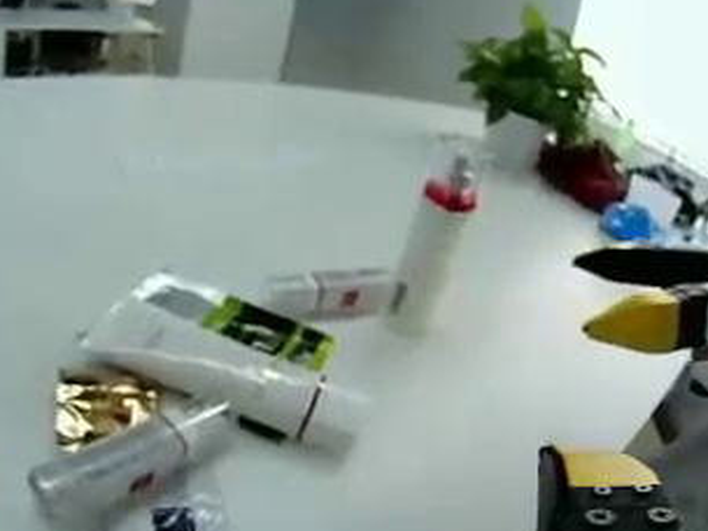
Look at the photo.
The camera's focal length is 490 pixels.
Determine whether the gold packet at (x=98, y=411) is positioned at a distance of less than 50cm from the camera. yep
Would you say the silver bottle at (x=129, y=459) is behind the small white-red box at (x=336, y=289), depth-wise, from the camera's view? nope
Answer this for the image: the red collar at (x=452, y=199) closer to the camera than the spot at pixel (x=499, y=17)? yep
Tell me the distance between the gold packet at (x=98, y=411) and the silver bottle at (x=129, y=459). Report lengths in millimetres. 62mm
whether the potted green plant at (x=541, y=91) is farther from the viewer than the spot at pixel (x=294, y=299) yep
